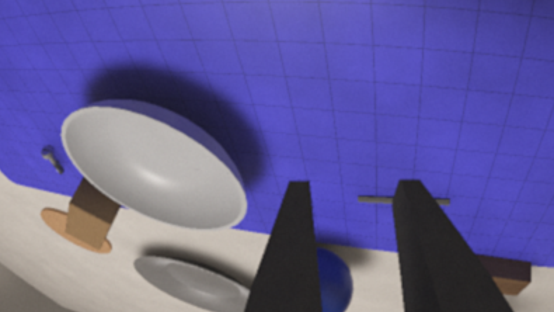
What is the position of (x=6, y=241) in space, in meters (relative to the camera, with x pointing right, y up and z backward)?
(-0.460, -0.147, -0.681)

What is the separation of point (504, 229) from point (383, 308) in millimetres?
194

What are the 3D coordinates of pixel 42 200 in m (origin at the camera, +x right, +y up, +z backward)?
(-0.252, -0.049, -0.450)

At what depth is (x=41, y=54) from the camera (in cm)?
24.8

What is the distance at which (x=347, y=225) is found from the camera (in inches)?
12.16

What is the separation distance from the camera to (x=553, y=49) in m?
0.157

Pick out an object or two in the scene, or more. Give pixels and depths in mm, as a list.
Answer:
- box [90,214]: 307 mm
- block [508,273]: 284 mm
- bolt [51,155]: 334 mm
- plate [195,284]: 504 mm
- bowl [156,165]: 305 mm

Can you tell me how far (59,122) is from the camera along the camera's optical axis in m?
0.306

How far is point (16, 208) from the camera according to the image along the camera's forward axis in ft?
1.675

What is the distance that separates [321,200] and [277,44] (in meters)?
0.124

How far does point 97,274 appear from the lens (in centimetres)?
63.4

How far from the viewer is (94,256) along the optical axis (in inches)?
21.92

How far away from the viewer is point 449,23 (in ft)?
0.539

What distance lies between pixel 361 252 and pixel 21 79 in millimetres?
274
